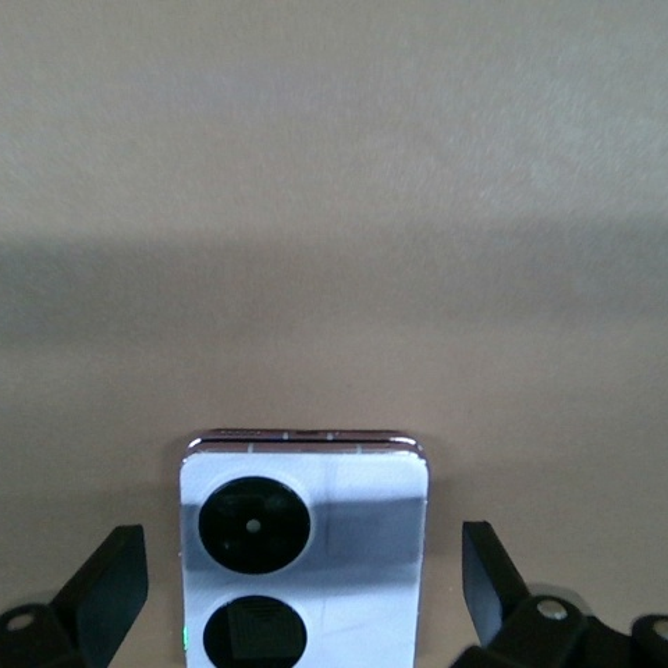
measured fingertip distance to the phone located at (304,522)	14 millimetres
